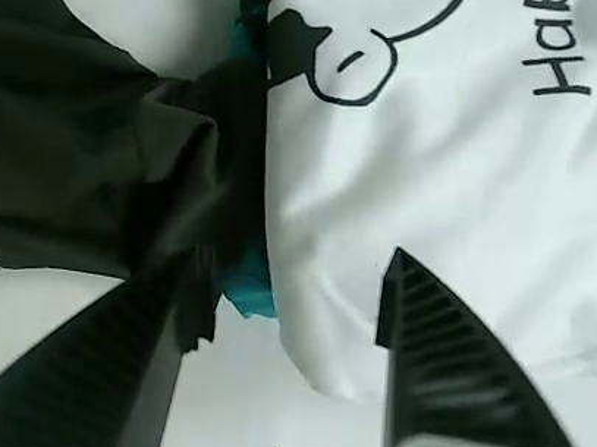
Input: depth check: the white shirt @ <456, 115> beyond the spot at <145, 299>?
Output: yep
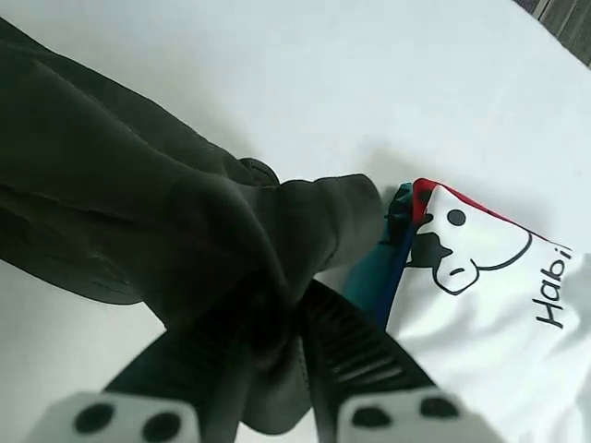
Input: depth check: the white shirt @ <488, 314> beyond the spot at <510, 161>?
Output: nope
